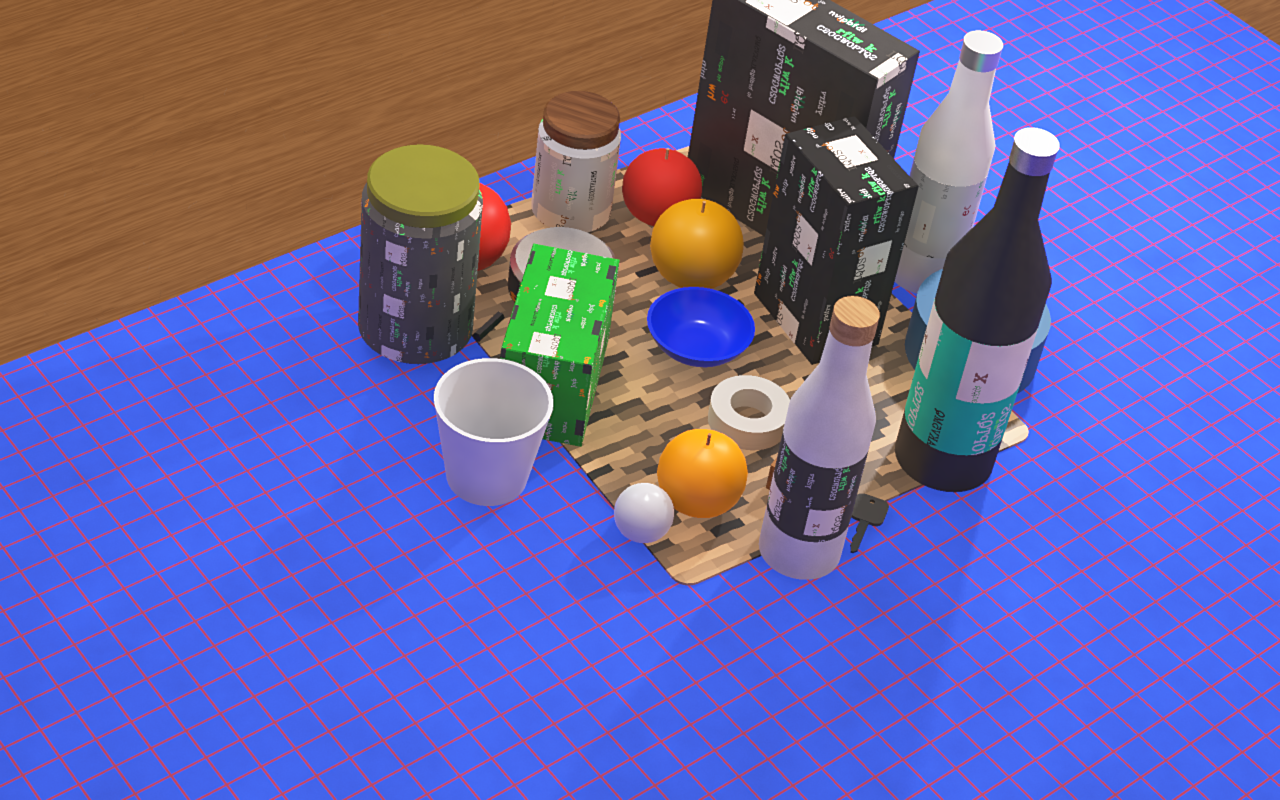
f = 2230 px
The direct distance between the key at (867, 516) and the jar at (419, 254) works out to 1.2 feet.
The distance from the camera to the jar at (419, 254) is 5.3 feet.
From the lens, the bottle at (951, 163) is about 5.7 feet away.
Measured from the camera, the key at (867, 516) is 5.4 feet away.
